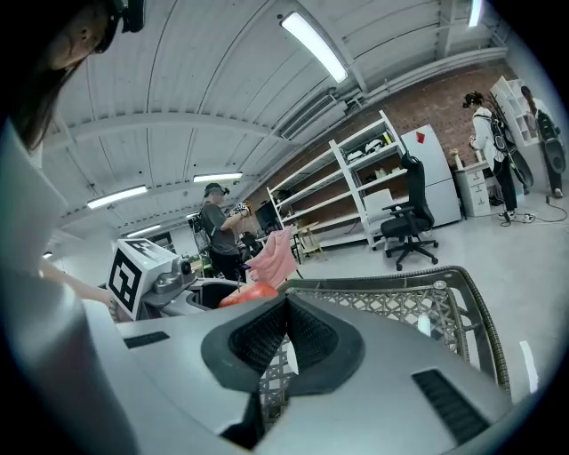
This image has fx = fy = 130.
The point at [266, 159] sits 3.6m from the camera.
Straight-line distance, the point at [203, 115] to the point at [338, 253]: 3.3m.
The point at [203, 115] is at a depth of 1.5m.
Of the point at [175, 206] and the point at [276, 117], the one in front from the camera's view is the point at [276, 117].
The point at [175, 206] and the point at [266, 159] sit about 3.4m from each other.
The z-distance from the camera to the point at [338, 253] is 2.6m.
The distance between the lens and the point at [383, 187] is 2.3m.
